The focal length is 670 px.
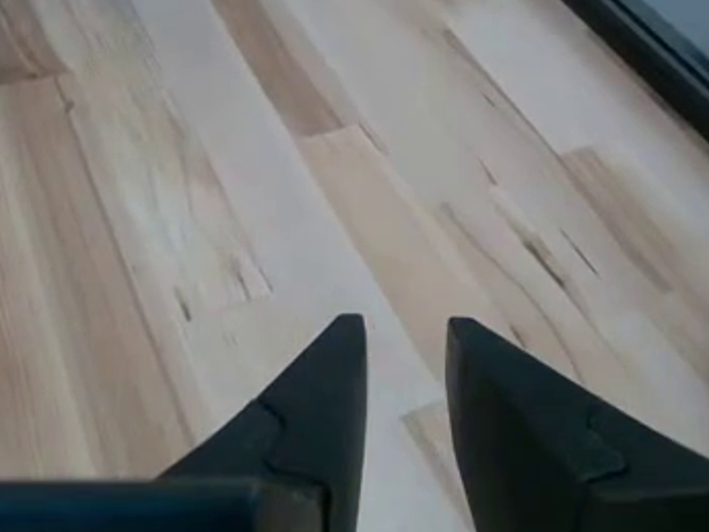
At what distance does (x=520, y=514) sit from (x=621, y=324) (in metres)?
0.250

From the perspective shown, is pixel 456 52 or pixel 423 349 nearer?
pixel 423 349

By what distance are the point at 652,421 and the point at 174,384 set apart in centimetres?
19.3

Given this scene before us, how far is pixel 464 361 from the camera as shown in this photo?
9.2 centimetres

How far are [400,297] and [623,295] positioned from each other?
0.106 metres

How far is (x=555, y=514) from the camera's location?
6.6 centimetres

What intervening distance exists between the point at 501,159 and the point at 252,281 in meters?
0.150

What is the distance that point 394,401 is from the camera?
267 mm

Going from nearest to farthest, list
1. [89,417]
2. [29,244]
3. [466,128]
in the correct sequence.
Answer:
1. [89,417]
2. [29,244]
3. [466,128]

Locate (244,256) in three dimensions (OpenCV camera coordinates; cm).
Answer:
(-4.9, -0.4, 29.4)

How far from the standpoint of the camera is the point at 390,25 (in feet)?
1.317

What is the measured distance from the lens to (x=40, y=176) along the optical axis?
30.1cm

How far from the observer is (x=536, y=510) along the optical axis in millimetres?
71

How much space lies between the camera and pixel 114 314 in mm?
269

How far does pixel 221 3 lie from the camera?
389mm

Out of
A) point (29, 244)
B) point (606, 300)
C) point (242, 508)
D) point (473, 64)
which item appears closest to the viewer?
point (242, 508)

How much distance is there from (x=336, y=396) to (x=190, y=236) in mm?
232

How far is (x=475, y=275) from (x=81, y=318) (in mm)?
170

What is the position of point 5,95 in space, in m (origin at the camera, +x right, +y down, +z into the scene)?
(-0.174, -0.085, 0.325)

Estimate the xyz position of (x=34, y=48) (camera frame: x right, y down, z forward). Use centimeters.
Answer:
(-17.1, -11.6, 34.6)

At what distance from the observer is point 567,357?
11.42 inches

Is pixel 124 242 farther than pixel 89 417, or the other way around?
pixel 124 242

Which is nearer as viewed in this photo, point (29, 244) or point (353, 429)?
point (353, 429)
